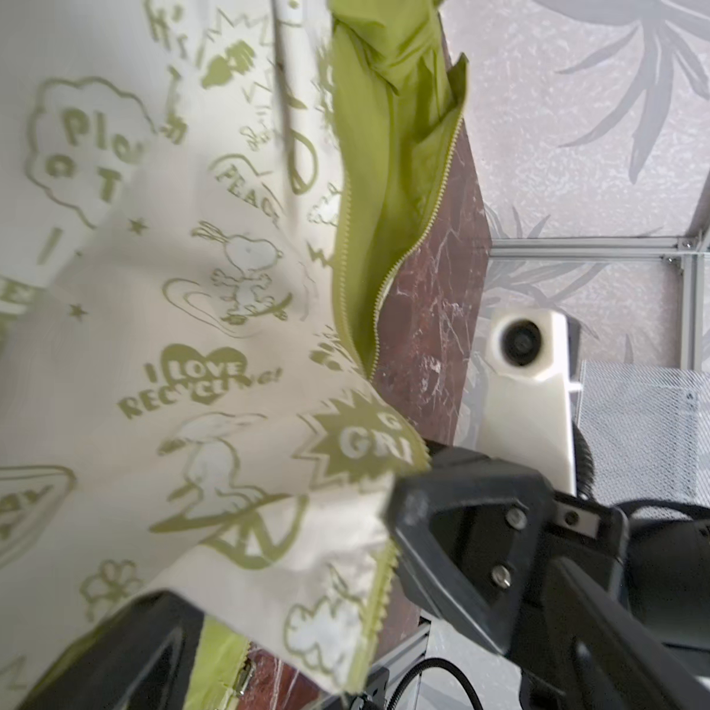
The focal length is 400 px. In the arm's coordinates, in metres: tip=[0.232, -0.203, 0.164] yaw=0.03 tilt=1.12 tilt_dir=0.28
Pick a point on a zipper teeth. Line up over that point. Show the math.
Zipper teeth: at (386, 284)
Where the gripper would land: (312, 560)
Gap right in the picture ≈ 0.282 m
Gap up in the picture ≈ 0.040 m
Picture right, in the arm's axes = (cos(yaw), sin(yaw)) = (cos(0.03), sin(0.03)) = (1.000, 0.030)
Picture up, in the arm's axes = (-sin(yaw), cos(yaw)) = (-0.030, 1.000)
Move = gap right · picture right + gap up · picture up = 0.282 · (1.000, 0.030) + 0.040 · (-0.030, 1.000) = (0.281, 0.048) m
New position = tip + move = (0.232, -0.203) + (0.281, 0.048) = (0.513, -0.155) m
Length of the move = √(0.281² + 0.048²) = 0.285 m
Already lined up (within 0.02 m)? 0.285 ≥ 0.02, so no
